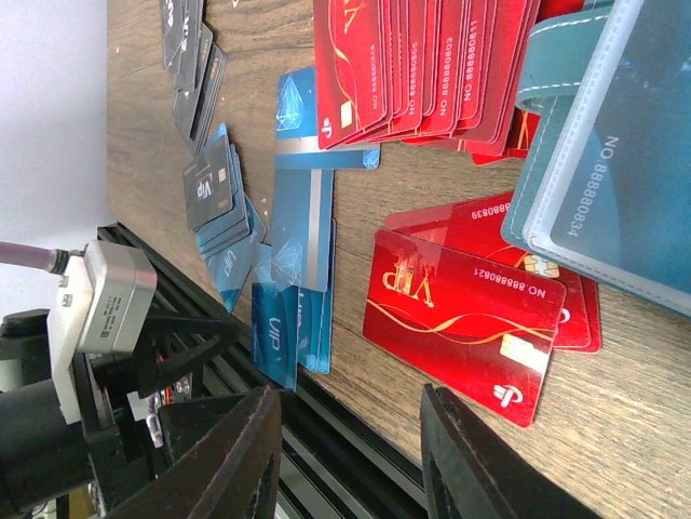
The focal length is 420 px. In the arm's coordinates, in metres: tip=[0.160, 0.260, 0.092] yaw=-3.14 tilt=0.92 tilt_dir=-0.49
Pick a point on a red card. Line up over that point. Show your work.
Red card: at (471, 319)
Going straight down, the gripper lands at: (521, 352)
Gap right in the picture ~ -0.020 m
Gap up in the picture ~ 0.009 m
Picture right, in the arm's axes = (cos(yaw), sin(yaw)) = (cos(-3.14), sin(-3.14)) = (-1.000, -0.002)
Picture up, in the arm's axes = (-sin(yaw), cos(yaw)) = (0.002, -1.000)
Move = gap right * picture right + gap up * picture up = -0.020 * (-1.000, -0.002) + 0.009 * (0.002, -1.000) = (0.020, -0.009) m
New position = tip + move = (0.160, 0.260) + (0.020, -0.009) = (0.180, 0.251) m
Length of the move = sqrt(0.020**2 + (-0.009)**2) = 0.022 m
Lined up before the move (within 0.02 m)? 0.022 >= 0.02, so no
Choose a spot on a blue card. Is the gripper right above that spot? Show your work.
Blue card: at (303, 191)
Going straight down, the gripper lands at: (521, 352)
Gap right in the picture ~ -0.123 m
Gap up in the picture ~ 0.065 m
Picture right, in the arm's axes = (cos(yaw), sin(yaw)) = (cos(-3.14), sin(-3.14)) = (-1.000, -0.002)
Picture up, in the arm's axes = (-sin(yaw), cos(yaw)) = (0.002, -1.000)
Move = gap right * picture right + gap up * picture up = -0.123 * (-1.000, -0.002) + 0.065 * (0.002, -1.000) = (0.123, -0.065) m
New position = tip + move = (0.160, 0.260) + (0.123, -0.065) = (0.283, 0.195) m
Length of the move = sqrt(0.123**2 + (-0.065)**2) = 0.139 m
Lined up (within 0.02 m)? 0.139 >= 0.02, so no
